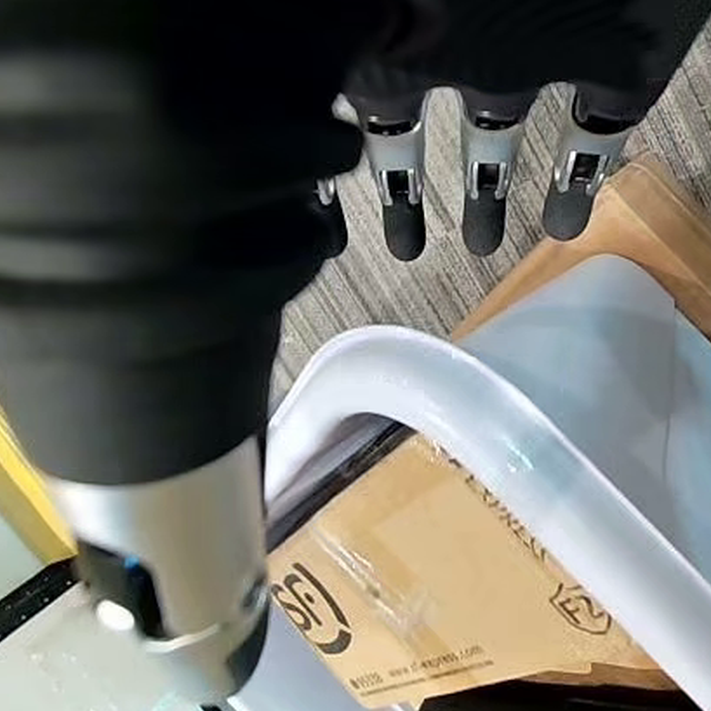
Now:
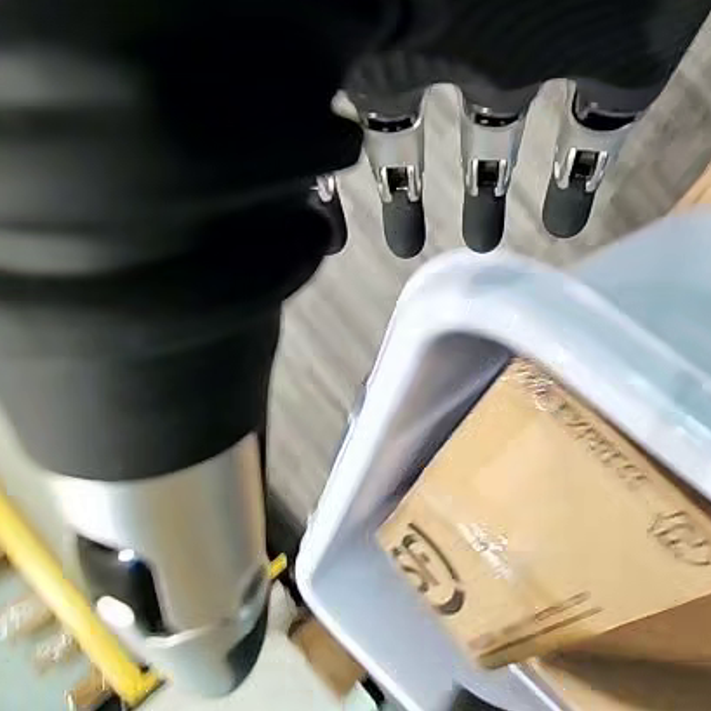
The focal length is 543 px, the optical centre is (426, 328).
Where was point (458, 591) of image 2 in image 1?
[343, 633]
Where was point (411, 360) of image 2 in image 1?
[312, 432]
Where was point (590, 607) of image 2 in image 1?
[480, 660]
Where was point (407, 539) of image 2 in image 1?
[290, 578]
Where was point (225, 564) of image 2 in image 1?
on the gripper
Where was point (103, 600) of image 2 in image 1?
on the gripper
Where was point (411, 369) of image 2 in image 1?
[311, 440]
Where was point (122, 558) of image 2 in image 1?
on the gripper
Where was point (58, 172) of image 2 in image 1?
on the gripper
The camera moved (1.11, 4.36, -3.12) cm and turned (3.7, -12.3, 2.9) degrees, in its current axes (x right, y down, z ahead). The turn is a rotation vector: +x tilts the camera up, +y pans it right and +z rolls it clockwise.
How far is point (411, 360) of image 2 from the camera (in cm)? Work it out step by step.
Match in image 1: (312, 432)
Lens distortion: small
Without the rotation = (312, 432) rotated by (-3.7, 12.3, -2.9) degrees = (436, 469)
Disparity in y = 469 − 360 = 109 px
Pixels from centre = 469 − 328 = 141 px
Depth = (focal length × move down − pixels from centre × move ahead) ÷ disparity = (543 × 4.36 − 141 × (-3.12)) ÷ 109 = (2367.48 − (-439.92)) ÷ 109 = 2807.4 ÷ 109 = 25.8 cm
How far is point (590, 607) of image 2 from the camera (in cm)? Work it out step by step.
Match in image 1: (480, 660)
Lens distortion: small
Without the rotation = (480, 660) rotated by (-3.7, 12.3, -2.9) degrees = (627, 723)
Disparity in y = 723 − 607 = 116 px
Pixels from centre = 723 − 328 = 395 px
Depth = (focal length × move down − pixels from centre × move ahead) ÷ disparity = (543 × 4.36 − 395 × (-3.12)) ÷ 116 = (2367.48 − (-1232.4)) ÷ 116 = 3599.88 ÷ 116 = 31.0 cm
